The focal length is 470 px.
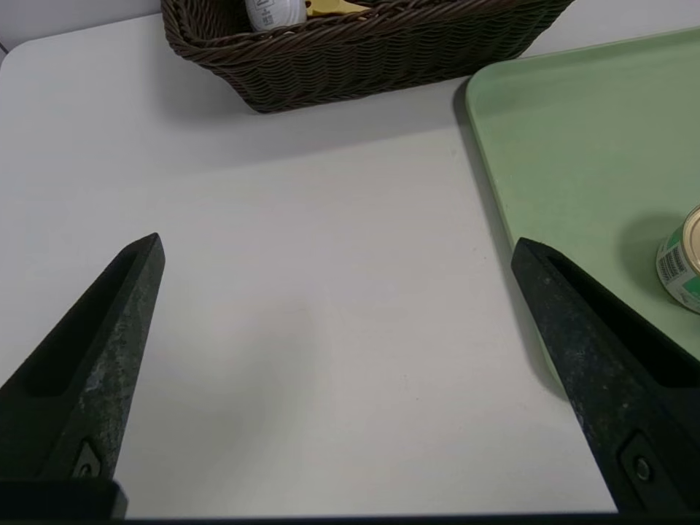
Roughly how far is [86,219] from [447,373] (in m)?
0.302

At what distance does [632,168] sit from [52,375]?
1.252 feet

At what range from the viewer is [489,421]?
0.932 feet

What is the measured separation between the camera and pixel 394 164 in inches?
14.47

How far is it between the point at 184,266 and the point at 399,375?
173mm

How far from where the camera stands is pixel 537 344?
30.3 cm

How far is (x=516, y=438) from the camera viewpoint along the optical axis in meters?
0.280

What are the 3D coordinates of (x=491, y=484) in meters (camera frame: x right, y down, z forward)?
(0.079, 0.124, 0.270)

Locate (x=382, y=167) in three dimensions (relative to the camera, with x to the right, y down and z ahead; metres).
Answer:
(0.024, -0.073, 0.368)

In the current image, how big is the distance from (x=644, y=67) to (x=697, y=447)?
40.7 cm

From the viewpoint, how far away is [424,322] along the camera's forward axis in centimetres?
31.2

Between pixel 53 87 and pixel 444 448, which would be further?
pixel 53 87

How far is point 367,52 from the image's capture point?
33.1 cm

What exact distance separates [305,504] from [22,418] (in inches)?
9.31

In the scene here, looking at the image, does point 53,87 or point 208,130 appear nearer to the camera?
point 208,130

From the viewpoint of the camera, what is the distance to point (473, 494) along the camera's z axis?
0.268 metres

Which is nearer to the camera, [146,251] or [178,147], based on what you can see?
[146,251]

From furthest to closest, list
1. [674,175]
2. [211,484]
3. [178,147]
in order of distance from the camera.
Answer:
[178,147]
[674,175]
[211,484]

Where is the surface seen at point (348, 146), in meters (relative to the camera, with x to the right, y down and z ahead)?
(-0.002, -0.093, 0.378)

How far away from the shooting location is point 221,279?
1.098 ft

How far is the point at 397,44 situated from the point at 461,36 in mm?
46

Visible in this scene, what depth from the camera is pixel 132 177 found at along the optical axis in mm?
380

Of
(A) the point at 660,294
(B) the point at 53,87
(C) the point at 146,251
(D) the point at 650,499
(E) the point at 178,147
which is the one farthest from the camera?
(B) the point at 53,87
